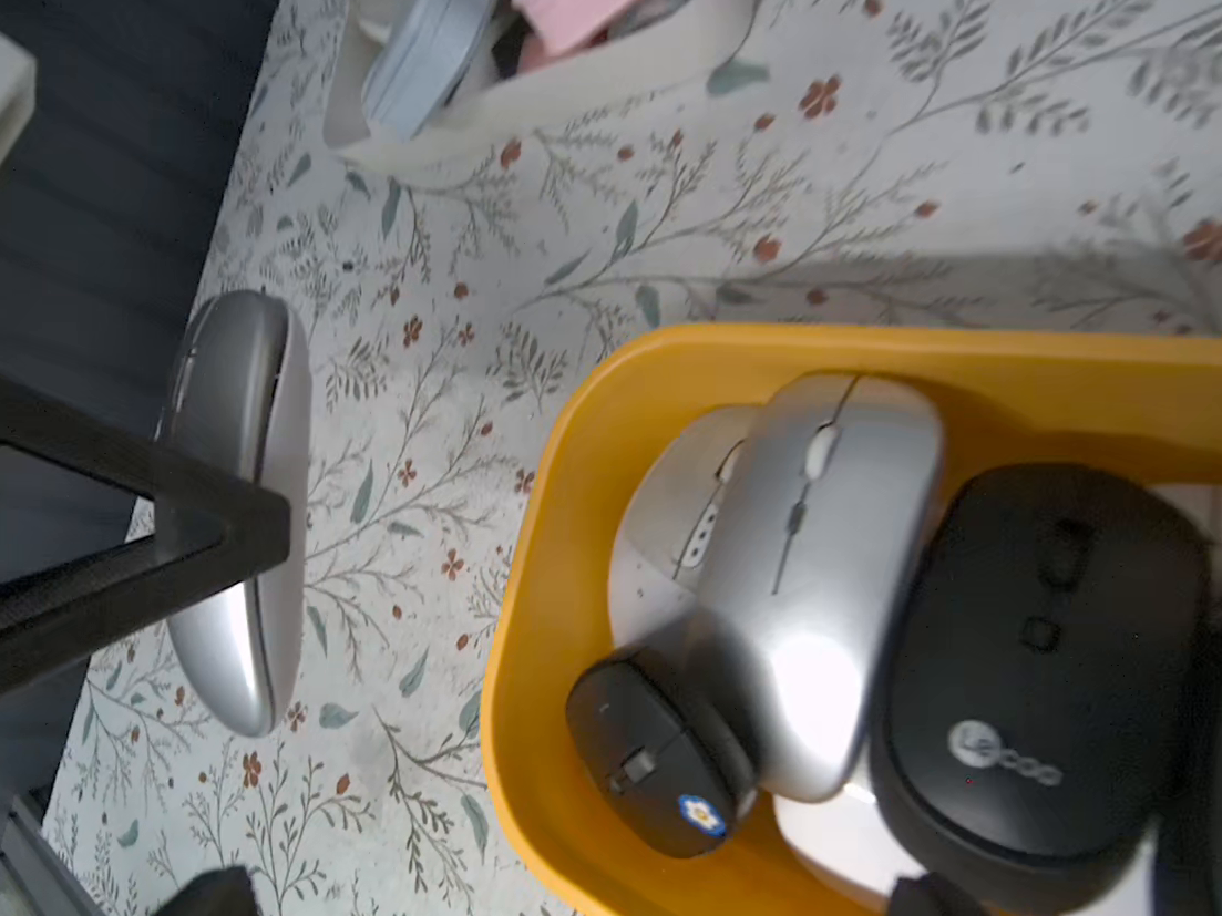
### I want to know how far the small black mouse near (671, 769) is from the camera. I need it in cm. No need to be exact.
19 cm, roughly.

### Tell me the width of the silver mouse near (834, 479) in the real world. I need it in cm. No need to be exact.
It measures about 5 cm.

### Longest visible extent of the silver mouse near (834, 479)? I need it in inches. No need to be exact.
around 4 in

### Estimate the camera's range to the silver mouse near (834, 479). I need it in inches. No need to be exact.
Around 8 in.

